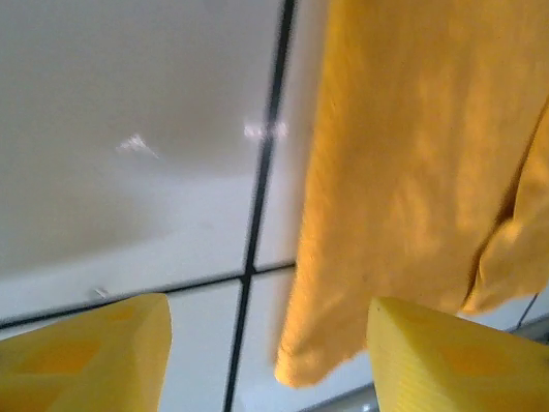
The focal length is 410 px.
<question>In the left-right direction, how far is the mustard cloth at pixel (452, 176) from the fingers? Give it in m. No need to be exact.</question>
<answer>That's 0.06 m right.</answer>
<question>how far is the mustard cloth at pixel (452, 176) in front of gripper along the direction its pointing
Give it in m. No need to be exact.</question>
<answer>Something like 0.06 m.</answer>
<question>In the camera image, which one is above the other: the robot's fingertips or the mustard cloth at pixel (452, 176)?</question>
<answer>The mustard cloth at pixel (452, 176) appears above the robot's fingertips in the camera image.</answer>
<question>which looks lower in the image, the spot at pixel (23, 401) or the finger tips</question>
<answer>The spot at pixel (23, 401) is lower in the image.</answer>
